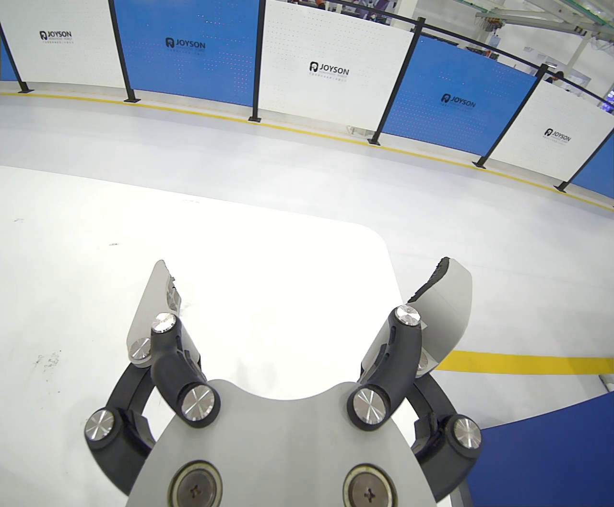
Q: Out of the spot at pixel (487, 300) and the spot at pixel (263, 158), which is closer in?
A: spot at pixel (487, 300)
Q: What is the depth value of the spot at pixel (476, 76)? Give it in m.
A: 1.94
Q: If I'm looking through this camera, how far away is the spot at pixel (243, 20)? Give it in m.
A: 1.84
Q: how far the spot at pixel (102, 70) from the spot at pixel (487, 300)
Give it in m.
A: 3.77
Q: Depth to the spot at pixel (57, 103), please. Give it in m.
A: 2.10
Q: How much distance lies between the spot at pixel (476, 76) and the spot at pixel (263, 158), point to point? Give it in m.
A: 2.22
